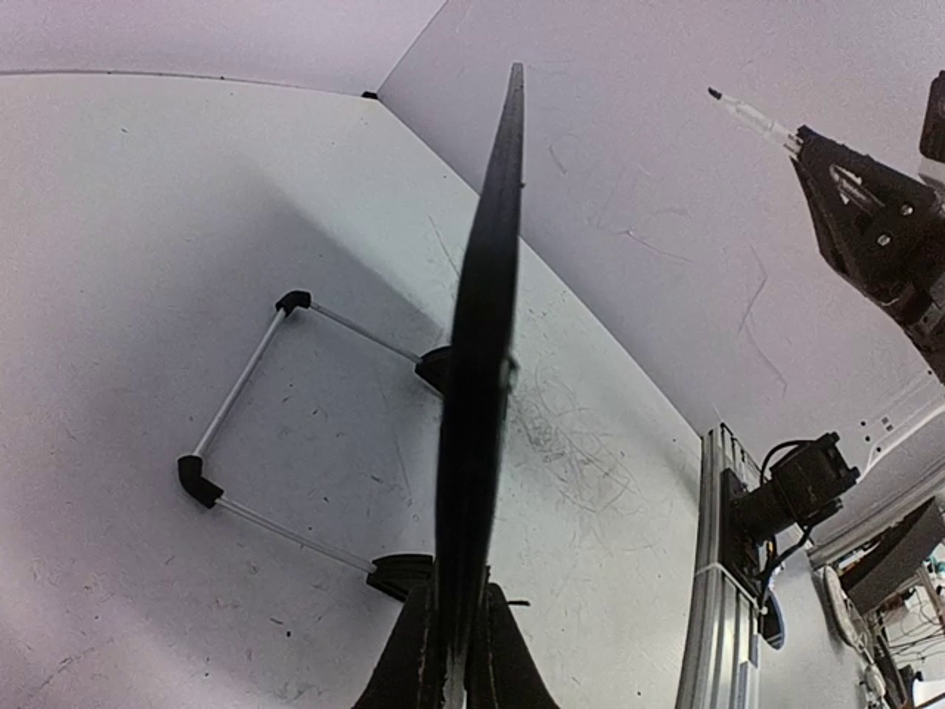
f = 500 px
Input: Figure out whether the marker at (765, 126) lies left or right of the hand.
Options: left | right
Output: right
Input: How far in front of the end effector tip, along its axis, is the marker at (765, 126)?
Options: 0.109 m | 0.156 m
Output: 0.156 m
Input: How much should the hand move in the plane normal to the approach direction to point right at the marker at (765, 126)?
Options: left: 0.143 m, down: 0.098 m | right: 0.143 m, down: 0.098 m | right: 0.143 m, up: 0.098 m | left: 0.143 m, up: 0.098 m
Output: right: 0.143 m, up: 0.098 m
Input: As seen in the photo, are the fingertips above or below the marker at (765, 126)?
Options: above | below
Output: below
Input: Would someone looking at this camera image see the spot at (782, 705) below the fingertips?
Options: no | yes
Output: yes
